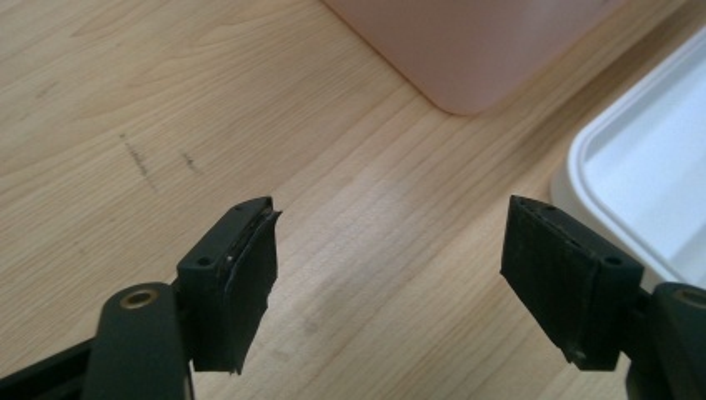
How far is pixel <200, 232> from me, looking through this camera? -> About 17.0 centimetres
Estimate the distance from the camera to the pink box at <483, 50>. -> About 14.7 centimetres
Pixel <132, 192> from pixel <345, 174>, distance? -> About 10.6 centimetres
